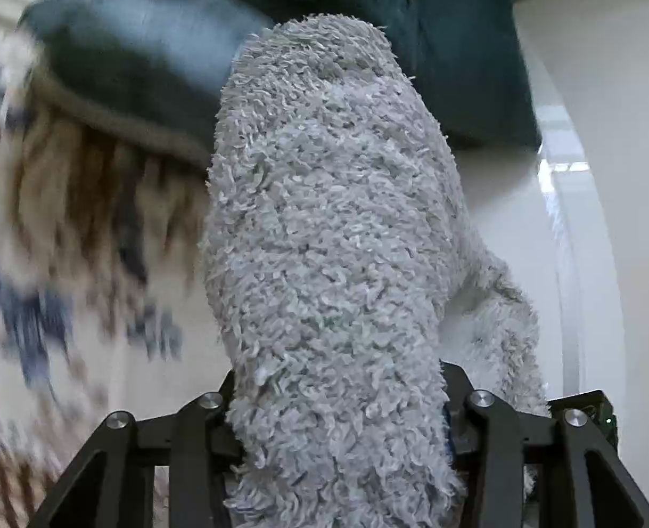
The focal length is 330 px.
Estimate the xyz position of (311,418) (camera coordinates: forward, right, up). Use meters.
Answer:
(0.065, -0.003, -0.034)

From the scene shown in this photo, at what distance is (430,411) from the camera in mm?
69

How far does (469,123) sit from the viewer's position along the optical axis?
2.250 feet

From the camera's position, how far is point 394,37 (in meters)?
0.54

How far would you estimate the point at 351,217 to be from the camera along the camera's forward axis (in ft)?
0.28

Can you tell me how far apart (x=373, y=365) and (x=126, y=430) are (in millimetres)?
67

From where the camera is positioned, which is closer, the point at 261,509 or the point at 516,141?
the point at 261,509

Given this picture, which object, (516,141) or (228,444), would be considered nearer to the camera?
(228,444)

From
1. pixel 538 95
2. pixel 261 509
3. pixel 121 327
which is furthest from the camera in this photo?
pixel 538 95

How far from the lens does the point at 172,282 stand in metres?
0.30

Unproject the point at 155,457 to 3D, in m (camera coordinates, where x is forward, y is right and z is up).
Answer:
(0.067, -0.046, -0.052)

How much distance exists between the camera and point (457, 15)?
0.62 m

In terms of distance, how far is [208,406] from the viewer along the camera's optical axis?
8.0 centimetres

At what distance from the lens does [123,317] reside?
10.23 inches

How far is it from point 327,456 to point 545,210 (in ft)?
2.76

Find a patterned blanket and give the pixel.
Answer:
(22, 236)

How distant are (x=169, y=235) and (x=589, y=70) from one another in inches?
48.01

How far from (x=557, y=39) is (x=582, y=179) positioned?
0.65 m
